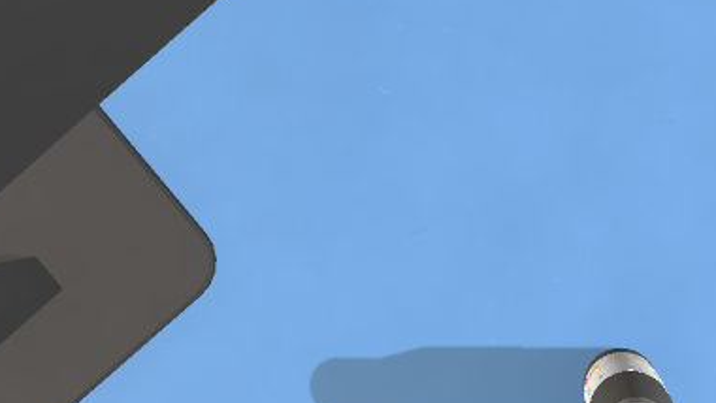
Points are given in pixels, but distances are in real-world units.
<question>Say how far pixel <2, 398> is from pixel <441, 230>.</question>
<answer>27 centimeters</answer>
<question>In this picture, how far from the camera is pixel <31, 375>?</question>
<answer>67 centimeters</answer>
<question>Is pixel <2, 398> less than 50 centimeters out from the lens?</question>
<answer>nope</answer>
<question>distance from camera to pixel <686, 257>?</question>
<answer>62 centimeters</answer>
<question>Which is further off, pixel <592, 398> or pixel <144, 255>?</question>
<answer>pixel <144, 255></answer>
